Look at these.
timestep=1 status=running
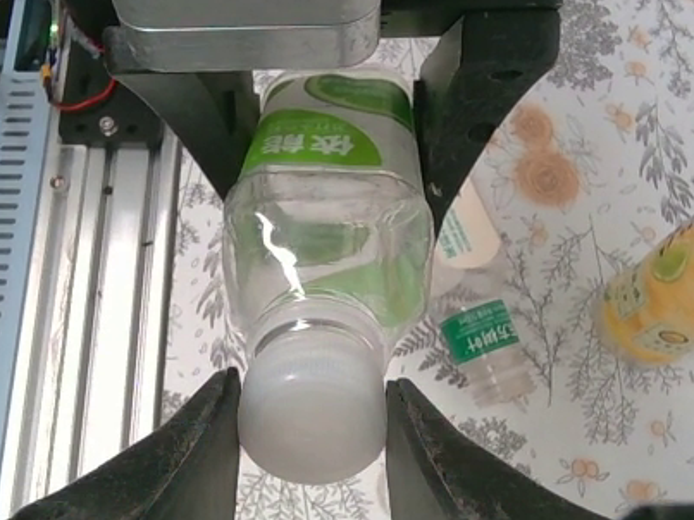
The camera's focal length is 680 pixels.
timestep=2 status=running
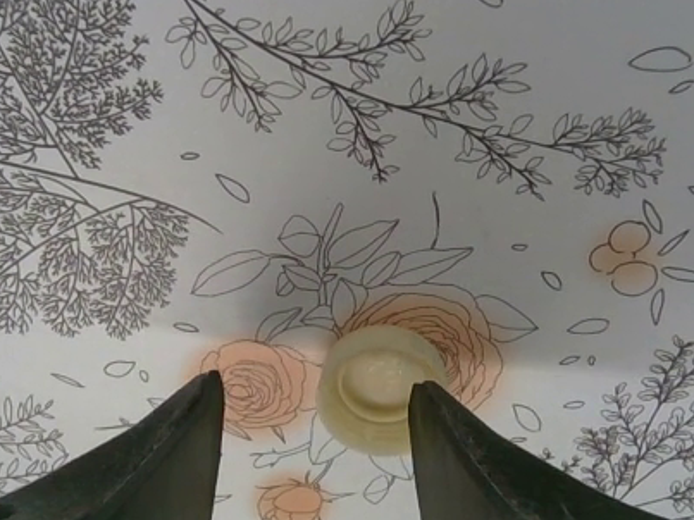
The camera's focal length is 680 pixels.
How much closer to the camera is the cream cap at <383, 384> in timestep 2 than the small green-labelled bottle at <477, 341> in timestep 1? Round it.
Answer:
23 cm
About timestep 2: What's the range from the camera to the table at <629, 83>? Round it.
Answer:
13 cm
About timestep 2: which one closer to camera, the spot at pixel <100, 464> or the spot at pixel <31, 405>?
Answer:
the spot at pixel <100, 464>
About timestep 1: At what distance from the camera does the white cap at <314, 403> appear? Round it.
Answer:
13 cm
